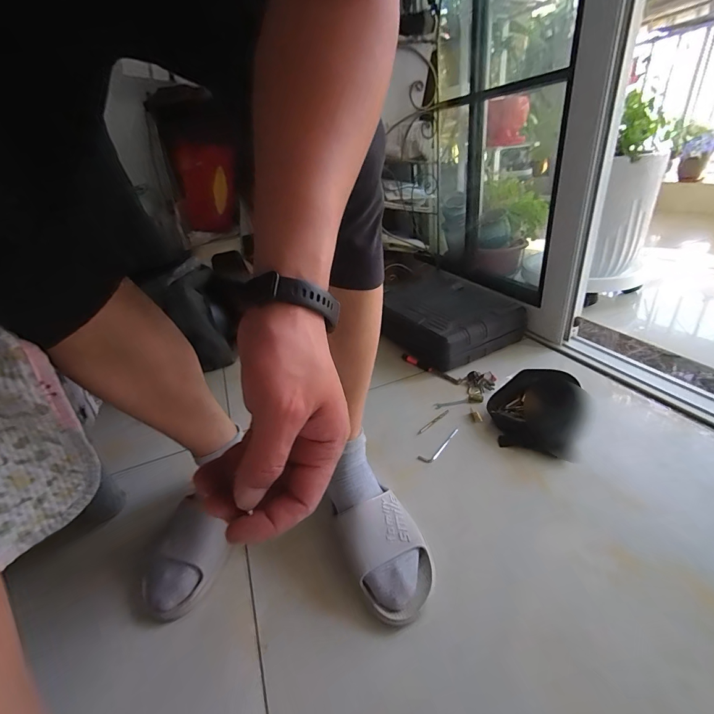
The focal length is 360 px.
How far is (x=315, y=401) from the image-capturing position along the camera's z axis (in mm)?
206

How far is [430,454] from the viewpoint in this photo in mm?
673

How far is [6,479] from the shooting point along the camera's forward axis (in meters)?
0.417

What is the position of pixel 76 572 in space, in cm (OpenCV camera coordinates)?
(-40.1, 30.9, 51.8)

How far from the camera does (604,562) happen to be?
0.477m

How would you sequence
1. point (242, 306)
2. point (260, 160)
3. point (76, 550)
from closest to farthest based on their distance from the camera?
point (260, 160) → point (76, 550) → point (242, 306)

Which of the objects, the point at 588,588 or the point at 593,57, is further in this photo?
the point at 593,57

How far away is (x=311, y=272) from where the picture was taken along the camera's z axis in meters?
0.223

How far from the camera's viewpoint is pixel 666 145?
0.954 meters

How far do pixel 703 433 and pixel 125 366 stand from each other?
0.965 metres

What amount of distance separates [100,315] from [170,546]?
1.110ft

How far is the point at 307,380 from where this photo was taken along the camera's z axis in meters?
0.203

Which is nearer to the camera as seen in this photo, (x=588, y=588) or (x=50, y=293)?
(x=50, y=293)

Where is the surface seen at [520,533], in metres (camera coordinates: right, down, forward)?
(0.242, 0.260, 0.535)

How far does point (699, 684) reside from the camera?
365mm

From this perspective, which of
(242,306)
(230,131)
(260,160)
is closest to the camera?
(260,160)

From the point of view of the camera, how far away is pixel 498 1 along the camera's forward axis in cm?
108.3

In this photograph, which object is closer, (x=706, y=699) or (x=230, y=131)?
(x=706, y=699)

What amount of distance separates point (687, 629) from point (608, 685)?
111mm

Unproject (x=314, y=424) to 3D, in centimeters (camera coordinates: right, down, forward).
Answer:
(-2.6, 4.1, 22.1)

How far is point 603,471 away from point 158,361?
920 millimetres

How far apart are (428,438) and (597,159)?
2.126 feet

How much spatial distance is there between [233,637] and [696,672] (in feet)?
1.669
